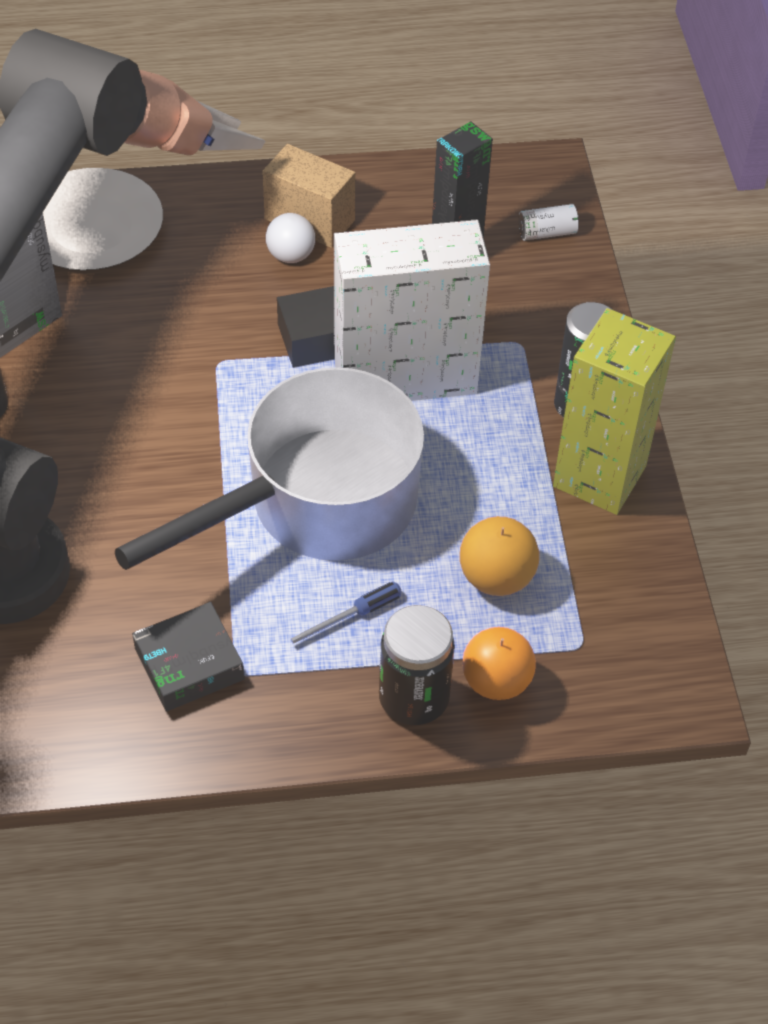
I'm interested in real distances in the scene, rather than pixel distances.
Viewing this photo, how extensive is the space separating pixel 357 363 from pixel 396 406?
7.0 cm

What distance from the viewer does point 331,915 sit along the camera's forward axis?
2.181 metres

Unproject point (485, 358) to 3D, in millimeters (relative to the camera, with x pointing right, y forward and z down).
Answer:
(109, 1866, -164)

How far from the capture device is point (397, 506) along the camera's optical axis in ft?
5.497

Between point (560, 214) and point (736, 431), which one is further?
point (736, 431)

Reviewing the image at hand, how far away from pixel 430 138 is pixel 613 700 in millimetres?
1645

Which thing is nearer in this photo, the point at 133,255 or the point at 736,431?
the point at 133,255

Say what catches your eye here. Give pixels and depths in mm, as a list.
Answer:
- screwdriver (359, 607): 1656 mm
- box (462, 176): 1819 mm

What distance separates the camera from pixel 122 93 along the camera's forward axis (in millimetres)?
1597

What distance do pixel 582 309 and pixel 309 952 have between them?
2.961 feet

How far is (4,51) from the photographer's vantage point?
3.151m

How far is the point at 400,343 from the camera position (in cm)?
175.3

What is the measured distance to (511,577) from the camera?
1.638 meters

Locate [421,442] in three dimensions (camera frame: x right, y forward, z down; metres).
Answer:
(0.036, 1.674, -0.067)

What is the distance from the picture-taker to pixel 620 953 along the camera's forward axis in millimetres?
2159

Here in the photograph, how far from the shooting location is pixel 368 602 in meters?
1.657

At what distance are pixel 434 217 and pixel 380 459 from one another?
0.971ft

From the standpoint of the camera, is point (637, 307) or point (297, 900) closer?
point (297, 900)
